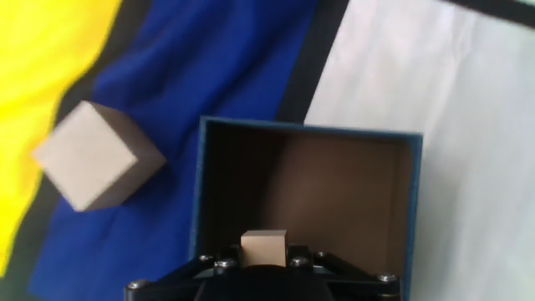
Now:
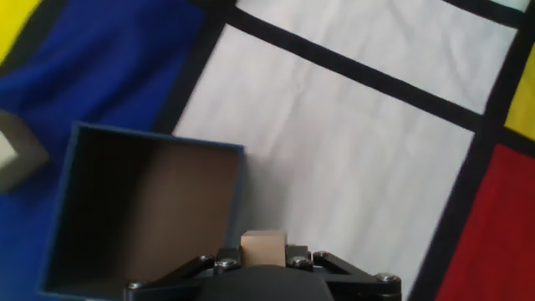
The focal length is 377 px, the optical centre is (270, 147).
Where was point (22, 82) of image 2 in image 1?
[127, 74]
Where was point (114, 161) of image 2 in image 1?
[239, 161]
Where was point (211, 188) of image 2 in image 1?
[357, 187]
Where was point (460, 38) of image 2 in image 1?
out of view
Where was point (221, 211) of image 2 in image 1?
[371, 216]
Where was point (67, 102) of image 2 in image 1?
[179, 94]
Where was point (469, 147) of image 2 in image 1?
out of view
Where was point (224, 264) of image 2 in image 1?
on the gripper
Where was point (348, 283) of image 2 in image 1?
on the gripper
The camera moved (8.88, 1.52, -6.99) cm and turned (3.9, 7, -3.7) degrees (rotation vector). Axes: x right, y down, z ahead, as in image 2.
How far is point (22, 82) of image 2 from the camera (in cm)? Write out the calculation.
Same point in image 1: (127, 74)
Lens distortion: small
Corrected for the turn = (127, 74) rotated by (-3.9, -7, 3.7) degrees = (78, 86)
Parallax in x = 78 - 22 = 56 px
Pixels from centre = 78 - 270 = -192 px
Depth = (focal length · move right - pixels from centre · move ahead) / parallax = (377 · 8.88 - (-192) · (-6.99)) / 56 = (3347.76 - 1342.08) / 56 = 2005.68 / 56 = 35.8 cm
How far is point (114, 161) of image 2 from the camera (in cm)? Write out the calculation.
Same point in image 1: (239, 161)
Lens distortion: small
Corrected for the turn = (239, 161) rotated by (-3.9, -7, 3.7) degrees = (190, 184)
Parallax in x = 190 - 114 = 76 px
Pixels from centre = 190 - 270 = -80 px
Depth = (focal length · move right - pixels from centre · move ahead) / parallax = (377 · 8.88 - (-80) · (-6.99)) / 76 = (3347.76 - 559.2) / 76 = 2788.56 / 76 = 36.7 cm
